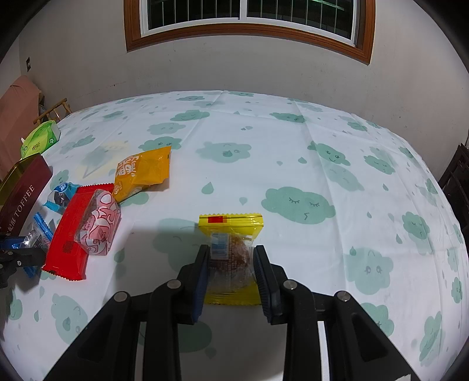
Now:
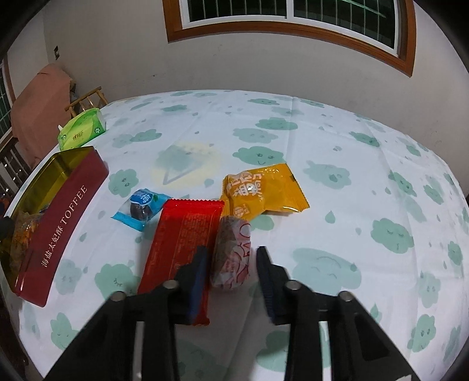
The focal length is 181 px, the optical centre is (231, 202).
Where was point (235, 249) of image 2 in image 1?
[93, 213]
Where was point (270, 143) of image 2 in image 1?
[175, 132]
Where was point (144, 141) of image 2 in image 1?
[81, 145]
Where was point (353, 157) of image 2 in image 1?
[264, 133]
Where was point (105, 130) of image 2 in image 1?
[58, 140]
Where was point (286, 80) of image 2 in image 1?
[238, 80]
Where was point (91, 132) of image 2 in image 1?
[46, 142]
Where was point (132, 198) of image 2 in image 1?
[55, 188]
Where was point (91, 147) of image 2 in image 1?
[38, 154]
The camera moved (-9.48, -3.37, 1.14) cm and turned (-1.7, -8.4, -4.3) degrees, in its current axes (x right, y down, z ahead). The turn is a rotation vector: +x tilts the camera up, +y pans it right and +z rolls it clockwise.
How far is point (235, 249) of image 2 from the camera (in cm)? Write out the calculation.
In image 1: (93, 213)
Lens distortion: too large to triangulate
Estimated depth: about 11.6 cm
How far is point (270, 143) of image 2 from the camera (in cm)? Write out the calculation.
In image 1: (175, 132)
Lens distortion: too large to triangulate
Estimated depth: about 24.4 cm
